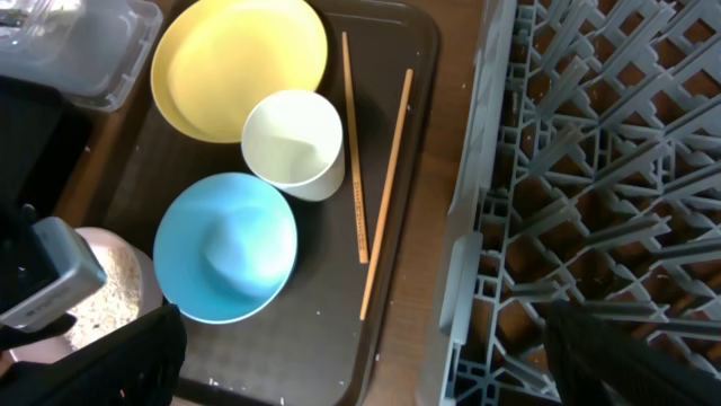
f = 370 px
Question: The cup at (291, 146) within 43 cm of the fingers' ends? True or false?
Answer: True.

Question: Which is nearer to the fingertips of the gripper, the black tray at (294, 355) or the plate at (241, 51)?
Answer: The black tray.

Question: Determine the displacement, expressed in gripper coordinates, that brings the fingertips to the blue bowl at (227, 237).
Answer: Left by 12.1 cm, down by 9.9 cm, forward by 22.0 cm.

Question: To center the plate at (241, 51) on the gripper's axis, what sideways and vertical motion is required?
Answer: Left by 12.6 cm, up by 5.6 cm.

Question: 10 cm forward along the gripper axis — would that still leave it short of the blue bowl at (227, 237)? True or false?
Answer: True.

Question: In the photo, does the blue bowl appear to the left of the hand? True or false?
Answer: True.

